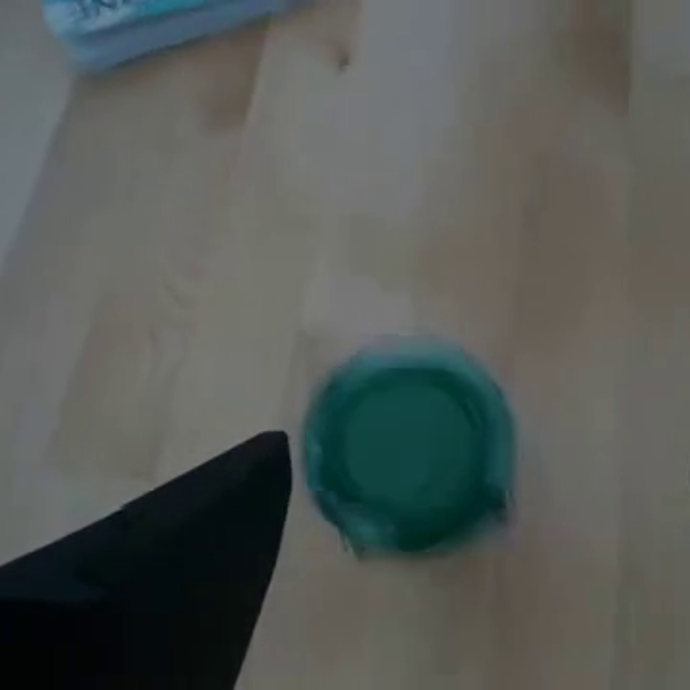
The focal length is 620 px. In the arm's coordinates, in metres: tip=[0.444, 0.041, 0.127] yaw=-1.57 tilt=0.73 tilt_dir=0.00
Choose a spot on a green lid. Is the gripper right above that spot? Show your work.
Green lid: pixel (405, 445)
Where the gripper would land: (488, 469)
Gap right in the picture ≈ -0.016 m
Gap up in the picture ≈ 0.005 m
Picture right, in the arm's axes = (cos(yaw), sin(yaw)) = (cos(-1.57), sin(-1.57)) = (0.001, -1.000)
Picture up, in the arm's axes = (-sin(yaw), cos(yaw)) = (1.000, 0.001)
Move = gap right * picture right + gap up * picture up = -0.016 * (0.001, -1.000) + 0.005 * (1.000, 0.001) = (0.005, 0.016) m
New position = tip + move = (0.444, 0.041) + (0.005, 0.016) = (0.449, 0.057) m
Distance to move = sqrt(0.005^2 + 0.016^2) = 0.017 m
Lined up (within 0.02 m)? 0.017 < 0.02, so yes
